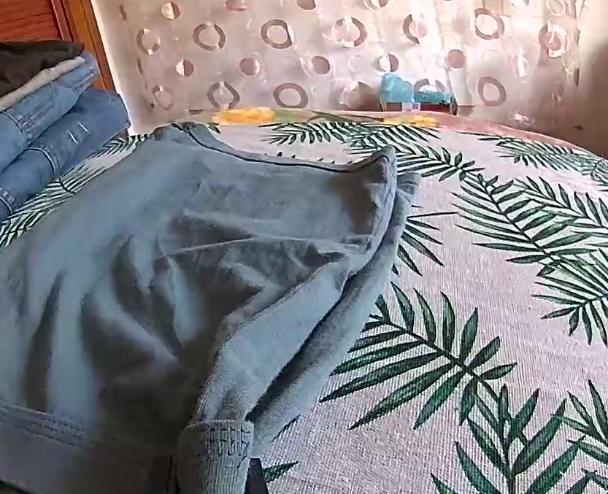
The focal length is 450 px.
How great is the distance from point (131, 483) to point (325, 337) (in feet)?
0.301

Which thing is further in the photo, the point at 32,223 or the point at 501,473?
the point at 32,223

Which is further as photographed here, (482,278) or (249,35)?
(249,35)

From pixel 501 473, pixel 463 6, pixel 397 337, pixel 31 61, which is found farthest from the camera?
pixel 463 6

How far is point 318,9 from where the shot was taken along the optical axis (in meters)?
1.765

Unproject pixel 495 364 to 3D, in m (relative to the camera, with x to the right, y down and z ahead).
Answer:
(0.080, 0.043, 0.182)

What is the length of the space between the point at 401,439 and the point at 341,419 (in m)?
0.023

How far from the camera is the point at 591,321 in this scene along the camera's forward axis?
20.4 cm

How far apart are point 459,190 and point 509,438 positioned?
0.203 meters

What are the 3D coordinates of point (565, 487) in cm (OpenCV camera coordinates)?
(9.5, 7.2, 13.1)

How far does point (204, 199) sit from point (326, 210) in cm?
7.9

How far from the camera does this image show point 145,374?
170 millimetres

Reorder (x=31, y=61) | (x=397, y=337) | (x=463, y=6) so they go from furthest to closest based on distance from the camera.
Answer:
(x=463, y=6), (x=31, y=61), (x=397, y=337)

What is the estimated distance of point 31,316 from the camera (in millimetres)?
203

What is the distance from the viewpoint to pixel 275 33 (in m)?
1.845

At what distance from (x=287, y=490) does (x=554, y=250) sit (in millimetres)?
210

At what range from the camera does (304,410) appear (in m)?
0.165

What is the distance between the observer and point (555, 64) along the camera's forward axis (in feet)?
5.384

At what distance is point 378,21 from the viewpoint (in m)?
1.748

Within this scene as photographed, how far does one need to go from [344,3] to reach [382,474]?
1925 millimetres

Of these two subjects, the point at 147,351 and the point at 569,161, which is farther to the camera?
the point at 569,161

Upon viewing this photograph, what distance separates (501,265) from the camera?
242 mm

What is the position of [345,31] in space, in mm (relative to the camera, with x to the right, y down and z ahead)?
(202, -881, 1795)
